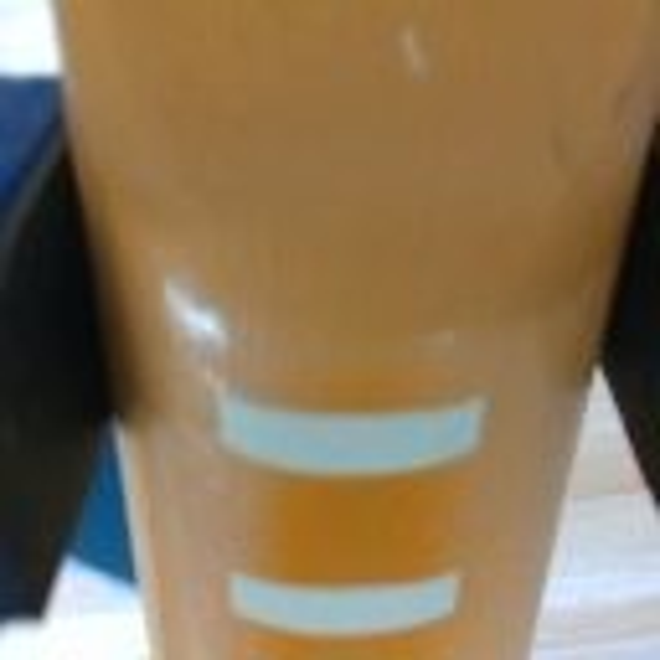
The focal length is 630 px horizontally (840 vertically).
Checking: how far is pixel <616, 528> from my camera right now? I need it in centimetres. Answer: 38.4 centimetres
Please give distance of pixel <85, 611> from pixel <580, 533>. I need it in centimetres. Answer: 31.1 centimetres
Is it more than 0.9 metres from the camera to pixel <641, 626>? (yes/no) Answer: No
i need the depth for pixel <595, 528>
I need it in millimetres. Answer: 385 millimetres
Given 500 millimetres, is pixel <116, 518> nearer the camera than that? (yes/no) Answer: Yes
